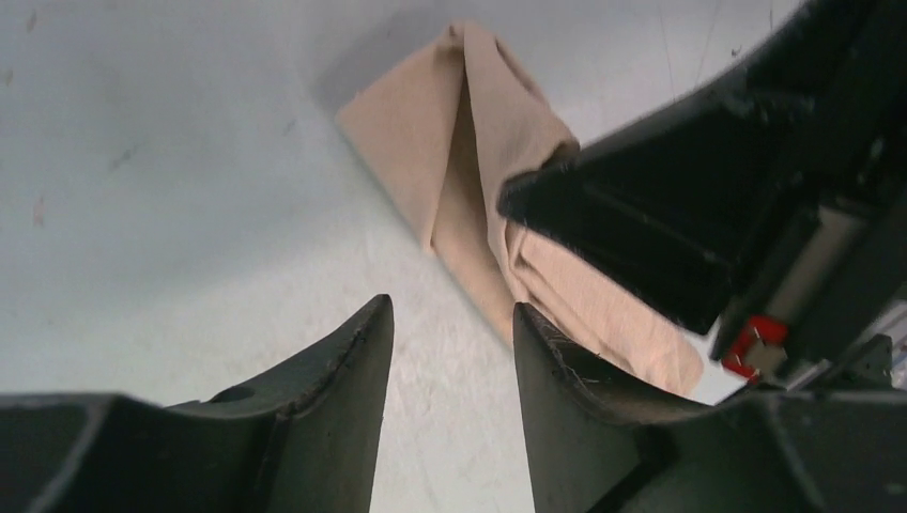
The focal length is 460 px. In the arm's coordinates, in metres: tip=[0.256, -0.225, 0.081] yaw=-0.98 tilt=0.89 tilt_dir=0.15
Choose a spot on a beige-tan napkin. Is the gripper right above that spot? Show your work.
Beige-tan napkin: pixel (451, 125)
Spot straight below the gripper: (378, 282)
Error right in the image ≈ 0.029 m
Error up in the image ≈ 0.070 m
Image right, in the arm's axes = (cos(yaw), sin(yaw)) = (cos(-0.98), sin(-0.98)) = (0.557, -0.830)
Image up, in the arm's axes = (-sin(yaw), cos(yaw)) = (0.830, 0.557)
Move = error right · image right + error up · image up = 0.029 · (0.557, -0.830) + 0.070 · (0.830, 0.557) = (0.074, 0.015) m
New position = tip + move = (0.256, -0.225) + (0.074, 0.015) = (0.330, -0.210) m
Distance to move = √(0.074² + 0.015²) = 0.076 m
Lined up (within 0.02 m)? 0.076 ≥ 0.02, so no
